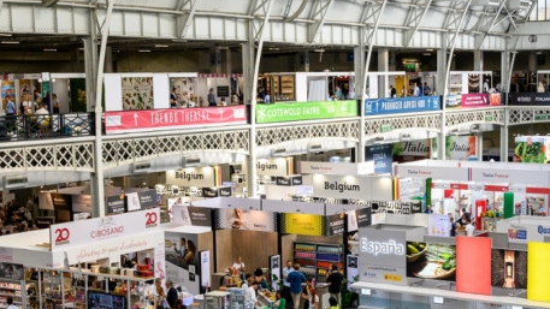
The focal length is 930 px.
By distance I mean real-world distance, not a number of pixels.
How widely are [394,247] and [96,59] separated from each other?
12.0m

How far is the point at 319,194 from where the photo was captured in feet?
94.5

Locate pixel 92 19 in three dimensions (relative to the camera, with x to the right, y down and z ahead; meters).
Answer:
(-5.00, -3.67, 26.15)

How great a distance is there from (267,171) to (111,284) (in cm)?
1650

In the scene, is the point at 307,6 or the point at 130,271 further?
the point at 307,6

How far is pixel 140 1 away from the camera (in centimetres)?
2713

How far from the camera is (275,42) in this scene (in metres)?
33.4

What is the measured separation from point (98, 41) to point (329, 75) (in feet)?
40.1

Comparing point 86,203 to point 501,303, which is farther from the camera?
point 86,203

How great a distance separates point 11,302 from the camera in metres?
19.5

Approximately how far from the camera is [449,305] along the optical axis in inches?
676

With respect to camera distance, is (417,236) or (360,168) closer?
(417,236)

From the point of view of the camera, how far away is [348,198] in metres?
28.3

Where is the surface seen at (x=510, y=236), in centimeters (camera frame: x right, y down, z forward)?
(500, 173, 1948)

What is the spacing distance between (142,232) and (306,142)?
14.6 meters

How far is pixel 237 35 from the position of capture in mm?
31224

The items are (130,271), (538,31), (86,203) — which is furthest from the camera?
(538,31)

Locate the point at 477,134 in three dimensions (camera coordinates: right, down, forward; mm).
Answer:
(10858, -1091, 49740)

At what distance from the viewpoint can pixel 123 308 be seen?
724 inches

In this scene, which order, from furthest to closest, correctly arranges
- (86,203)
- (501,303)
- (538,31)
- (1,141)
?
(538,31), (86,203), (1,141), (501,303)

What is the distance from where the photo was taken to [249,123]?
31364 mm

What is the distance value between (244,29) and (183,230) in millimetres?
9466

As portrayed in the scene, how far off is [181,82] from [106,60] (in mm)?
7528
